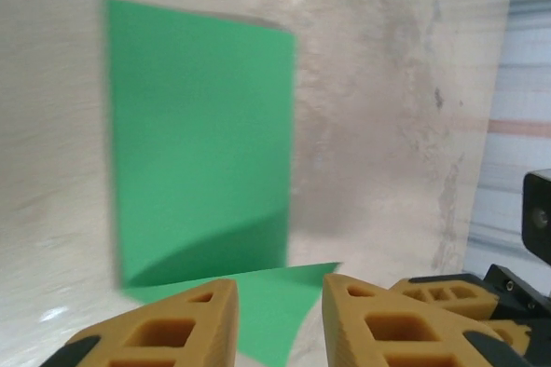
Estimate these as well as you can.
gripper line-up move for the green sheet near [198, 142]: left: 3.3 centimetres, up: 1.2 centimetres
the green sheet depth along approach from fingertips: 6.9 centimetres
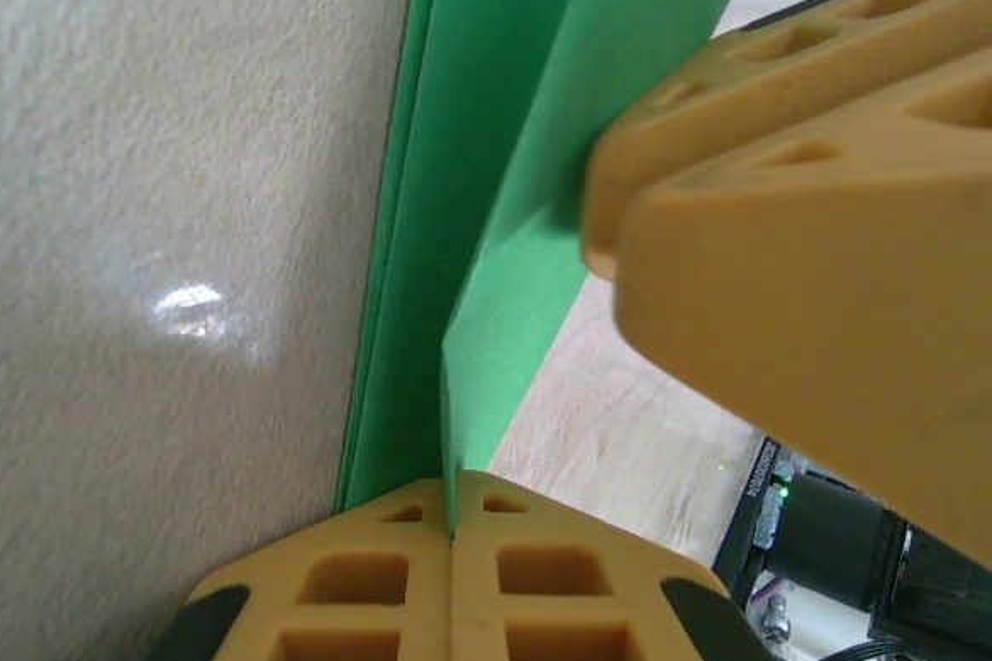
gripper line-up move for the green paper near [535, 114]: right: 0.9 centimetres, up: 5.5 centimetres
